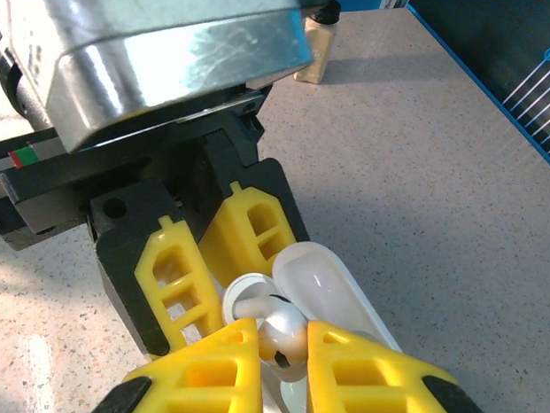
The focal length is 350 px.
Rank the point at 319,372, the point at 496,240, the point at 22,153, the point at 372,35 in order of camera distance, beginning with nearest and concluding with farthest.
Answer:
the point at 319,372 < the point at 22,153 < the point at 496,240 < the point at 372,35

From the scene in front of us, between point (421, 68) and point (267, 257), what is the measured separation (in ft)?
1.901

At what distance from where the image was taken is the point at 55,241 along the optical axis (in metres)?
0.335

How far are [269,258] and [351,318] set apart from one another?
35 mm

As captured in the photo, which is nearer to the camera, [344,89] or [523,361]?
[523,361]

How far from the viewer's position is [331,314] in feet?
0.348

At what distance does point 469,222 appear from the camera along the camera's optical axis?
0.426 metres

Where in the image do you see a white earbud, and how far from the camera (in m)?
(282, 341), 0.084 m

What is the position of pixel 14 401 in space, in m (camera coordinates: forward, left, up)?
(0.266, 0.201, -0.151)

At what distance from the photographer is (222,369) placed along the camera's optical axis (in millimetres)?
71

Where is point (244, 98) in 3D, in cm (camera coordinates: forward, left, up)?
(13.1, 1.1, 4.0)

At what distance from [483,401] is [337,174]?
27.8 cm

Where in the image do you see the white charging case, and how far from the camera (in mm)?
(247, 292), 110 mm

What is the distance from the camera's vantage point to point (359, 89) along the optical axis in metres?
0.525

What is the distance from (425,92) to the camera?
548mm

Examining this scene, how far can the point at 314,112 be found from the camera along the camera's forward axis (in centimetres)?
48.5

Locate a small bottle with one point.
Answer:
[316, 50]

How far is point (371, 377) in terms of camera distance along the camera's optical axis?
7.1 cm

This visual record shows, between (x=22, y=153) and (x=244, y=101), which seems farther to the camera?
(x=244, y=101)

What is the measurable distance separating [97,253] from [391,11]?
2.437 ft
